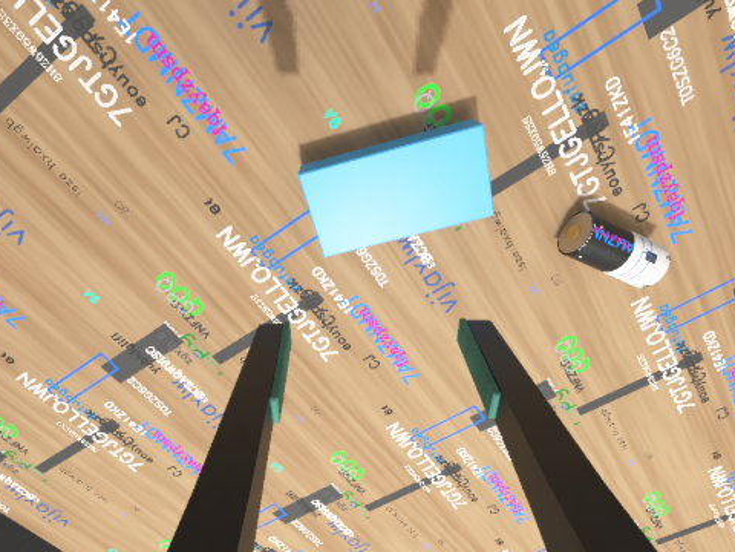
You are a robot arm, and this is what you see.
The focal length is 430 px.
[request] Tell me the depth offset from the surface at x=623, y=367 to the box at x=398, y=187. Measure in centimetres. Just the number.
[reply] -8.4
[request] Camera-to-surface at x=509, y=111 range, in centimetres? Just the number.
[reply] 22.2
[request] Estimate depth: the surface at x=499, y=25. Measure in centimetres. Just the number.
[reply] 20.5
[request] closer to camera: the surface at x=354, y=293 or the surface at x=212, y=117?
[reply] surface at x=212, y=117
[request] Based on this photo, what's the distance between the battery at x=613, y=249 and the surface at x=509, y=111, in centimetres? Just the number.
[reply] 8.9
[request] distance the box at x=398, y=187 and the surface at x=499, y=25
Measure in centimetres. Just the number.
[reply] 8.7
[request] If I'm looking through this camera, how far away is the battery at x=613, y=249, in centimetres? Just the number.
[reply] 23.1
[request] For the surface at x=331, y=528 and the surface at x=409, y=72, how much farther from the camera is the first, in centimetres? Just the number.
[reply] 14.9
